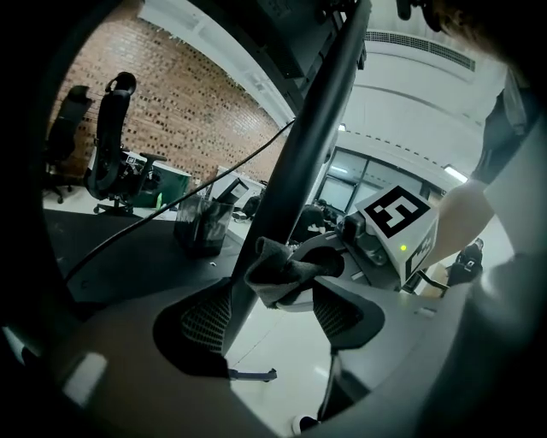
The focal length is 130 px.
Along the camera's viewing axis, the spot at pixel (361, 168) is 10 feet out.
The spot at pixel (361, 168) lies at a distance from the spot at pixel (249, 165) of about 10 feet.
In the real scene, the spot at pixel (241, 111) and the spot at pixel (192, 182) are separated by 6 feet, point to point.
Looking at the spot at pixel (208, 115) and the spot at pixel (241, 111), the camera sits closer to the spot at pixel (208, 115).
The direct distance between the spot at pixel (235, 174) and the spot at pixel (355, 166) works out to 10 feet.
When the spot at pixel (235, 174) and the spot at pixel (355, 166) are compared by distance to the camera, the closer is the spot at pixel (235, 174).
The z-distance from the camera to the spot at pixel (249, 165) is 10 feet.
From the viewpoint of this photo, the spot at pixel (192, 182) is 7 feet away.
